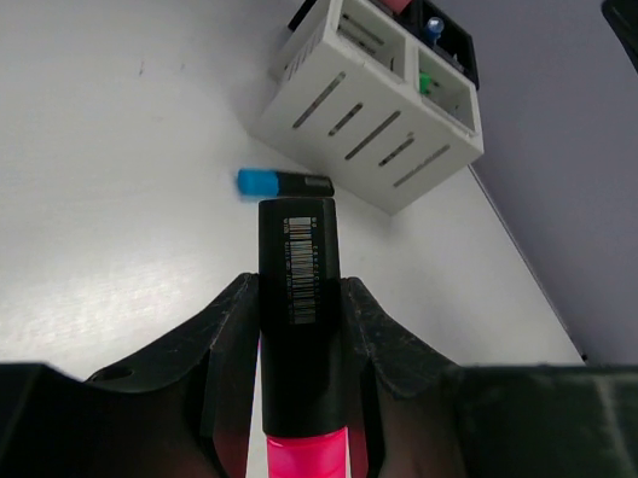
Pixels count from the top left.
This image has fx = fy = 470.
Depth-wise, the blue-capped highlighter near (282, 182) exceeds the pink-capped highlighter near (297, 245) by 296 millimeters.
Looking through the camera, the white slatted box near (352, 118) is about 427 millimeters away.
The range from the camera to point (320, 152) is 465 millimeters.
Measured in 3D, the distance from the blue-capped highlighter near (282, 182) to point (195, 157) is 79 millimeters.
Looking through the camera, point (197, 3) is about 503 millimeters away.
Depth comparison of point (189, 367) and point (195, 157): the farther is point (195, 157).
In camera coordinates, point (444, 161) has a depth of 455 millimeters.
